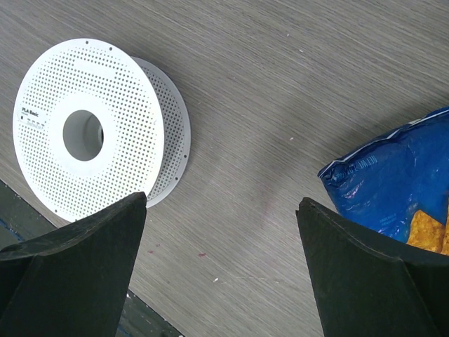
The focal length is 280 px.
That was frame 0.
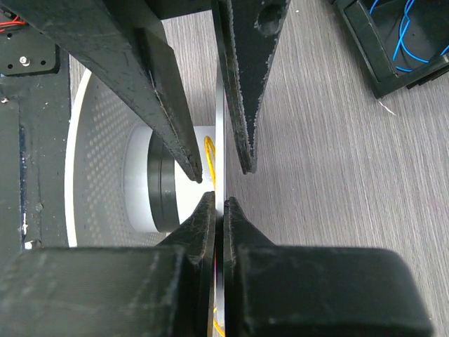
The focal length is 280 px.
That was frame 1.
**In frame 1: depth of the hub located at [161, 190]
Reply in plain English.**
The camera is 7 inches from the hub located at [161, 190].

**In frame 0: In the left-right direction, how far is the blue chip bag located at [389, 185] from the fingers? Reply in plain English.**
Estimate: 6 inches right.

